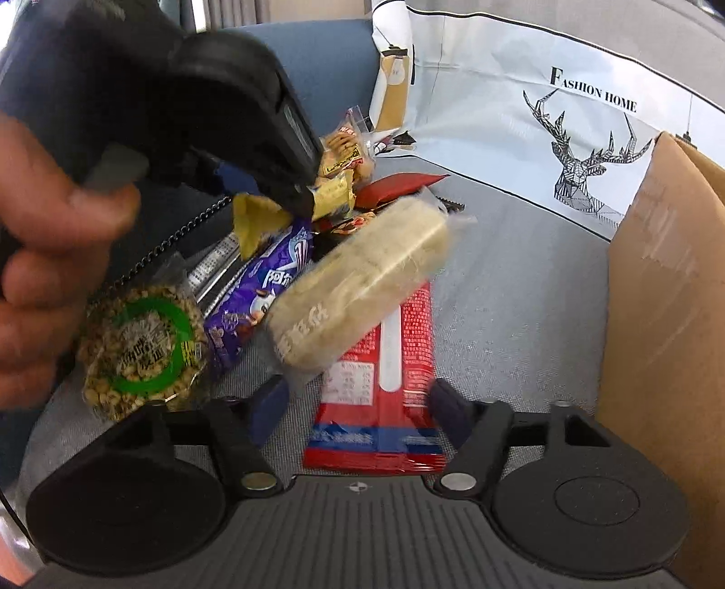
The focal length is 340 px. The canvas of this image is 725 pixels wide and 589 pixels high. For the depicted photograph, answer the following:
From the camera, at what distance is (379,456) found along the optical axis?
0.14 metres

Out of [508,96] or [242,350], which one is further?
[508,96]

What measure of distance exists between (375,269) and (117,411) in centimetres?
15.1

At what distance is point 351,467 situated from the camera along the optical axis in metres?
0.14

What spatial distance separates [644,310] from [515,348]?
8.7 centimetres

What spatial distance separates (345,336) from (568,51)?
0.48 meters

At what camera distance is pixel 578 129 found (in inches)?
12.96

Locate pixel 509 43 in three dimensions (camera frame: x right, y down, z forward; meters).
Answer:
(0.206, -0.359, 0.328)

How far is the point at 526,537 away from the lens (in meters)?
0.04

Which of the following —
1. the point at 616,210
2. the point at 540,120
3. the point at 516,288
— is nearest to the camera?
the point at 516,288

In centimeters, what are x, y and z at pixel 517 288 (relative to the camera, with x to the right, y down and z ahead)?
(11.4, -1.1, 22.7)

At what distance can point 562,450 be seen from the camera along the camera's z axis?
0.200 feet

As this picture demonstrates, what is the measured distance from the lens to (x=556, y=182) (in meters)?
0.35

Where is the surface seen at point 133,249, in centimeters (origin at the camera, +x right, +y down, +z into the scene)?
(-15.0, -3.6, 18.6)

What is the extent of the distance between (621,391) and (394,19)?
46.1cm

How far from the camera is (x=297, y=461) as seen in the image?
0.15 metres

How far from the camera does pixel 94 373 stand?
141 mm

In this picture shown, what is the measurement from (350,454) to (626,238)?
0.27 m

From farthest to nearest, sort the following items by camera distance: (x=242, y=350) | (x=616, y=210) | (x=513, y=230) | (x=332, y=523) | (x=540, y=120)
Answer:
(x=540, y=120), (x=616, y=210), (x=513, y=230), (x=242, y=350), (x=332, y=523)

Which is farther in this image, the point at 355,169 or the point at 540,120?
the point at 540,120

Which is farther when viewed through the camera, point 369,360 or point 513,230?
point 513,230

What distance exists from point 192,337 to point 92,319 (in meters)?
0.07

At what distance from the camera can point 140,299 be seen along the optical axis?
16.9cm
